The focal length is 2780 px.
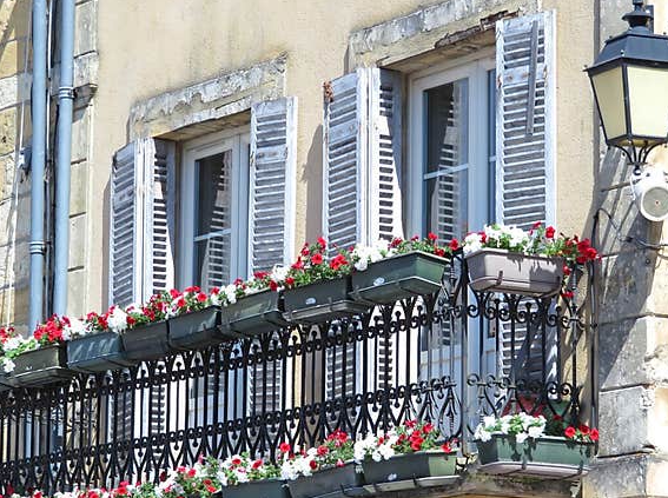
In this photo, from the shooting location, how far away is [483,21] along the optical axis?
44.8 ft

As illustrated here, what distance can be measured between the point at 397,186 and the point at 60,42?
10.7 ft

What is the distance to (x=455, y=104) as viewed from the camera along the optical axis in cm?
1411

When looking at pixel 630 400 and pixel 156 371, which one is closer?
pixel 630 400

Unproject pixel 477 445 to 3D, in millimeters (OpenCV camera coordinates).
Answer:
(642, 878, 12402)

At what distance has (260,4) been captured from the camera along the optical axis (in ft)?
50.1

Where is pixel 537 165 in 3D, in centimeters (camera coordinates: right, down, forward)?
(97, -40, 1317)

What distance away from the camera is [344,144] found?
1432 cm

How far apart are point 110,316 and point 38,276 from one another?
1884 millimetres

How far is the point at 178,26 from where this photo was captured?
15856 mm

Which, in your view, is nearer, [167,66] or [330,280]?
[330,280]

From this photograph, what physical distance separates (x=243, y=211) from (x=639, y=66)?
3669 mm

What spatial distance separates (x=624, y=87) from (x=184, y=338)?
9.87 ft

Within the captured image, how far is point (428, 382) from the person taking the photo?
12823 mm

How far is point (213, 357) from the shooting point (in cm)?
1427

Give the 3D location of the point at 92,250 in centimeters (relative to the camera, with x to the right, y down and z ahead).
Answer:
(-141, 1, 1631)

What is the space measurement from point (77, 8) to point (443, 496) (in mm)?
5185

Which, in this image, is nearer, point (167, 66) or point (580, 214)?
point (580, 214)

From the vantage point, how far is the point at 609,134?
12.4m

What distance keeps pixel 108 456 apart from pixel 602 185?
345 centimetres

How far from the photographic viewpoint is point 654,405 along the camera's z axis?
40.7ft
